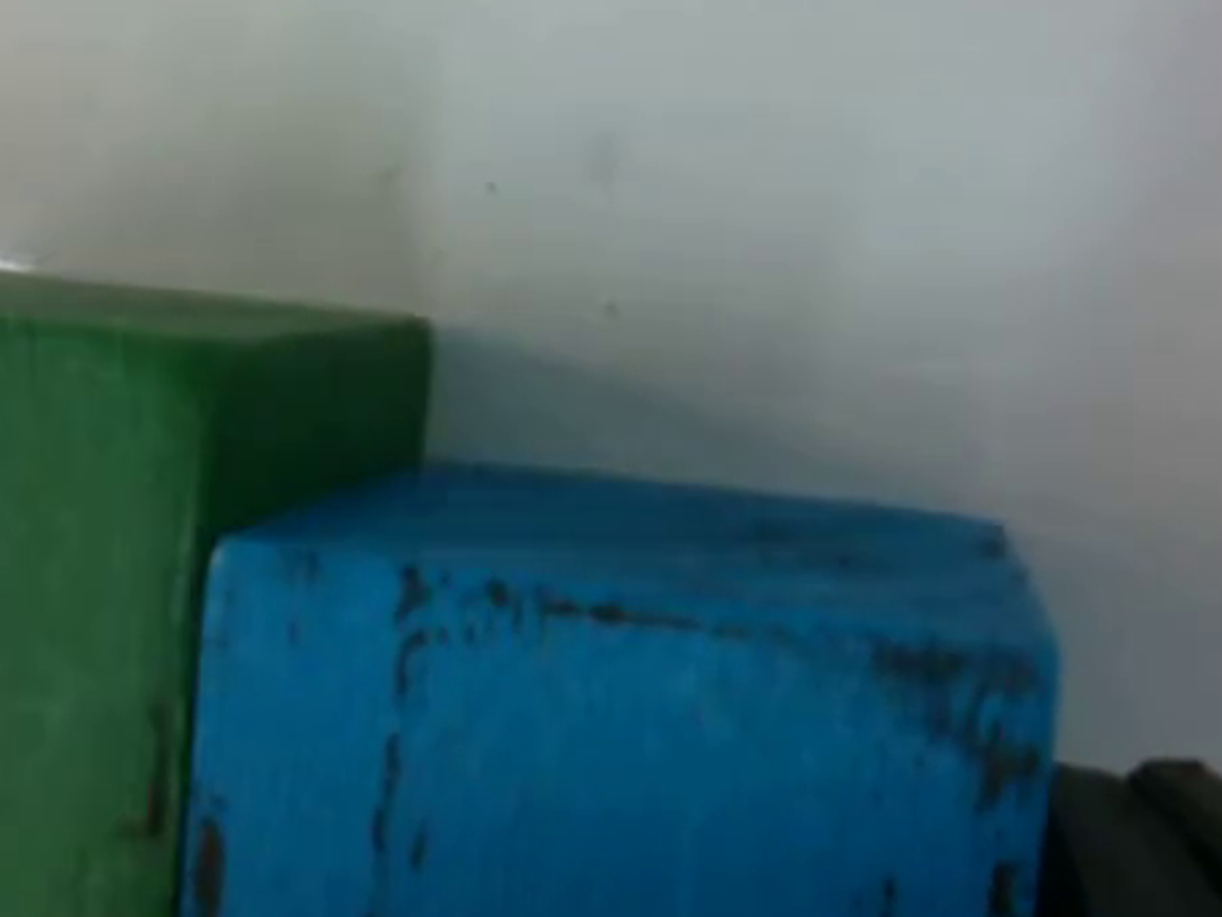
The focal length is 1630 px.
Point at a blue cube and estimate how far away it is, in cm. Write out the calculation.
Pixel: (572, 757)
Endpoints: (194, 754), (1049, 754)
Size in pixels = 1049 − 194 = 855 px
Physical size ≈ 4.8 cm
Depth = focal length × physical size ÷ size in pixels = 1630 × 4.8 ÷ 855 = 9.2 cm
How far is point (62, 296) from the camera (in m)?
0.126
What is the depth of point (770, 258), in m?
0.137
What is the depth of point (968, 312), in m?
0.134
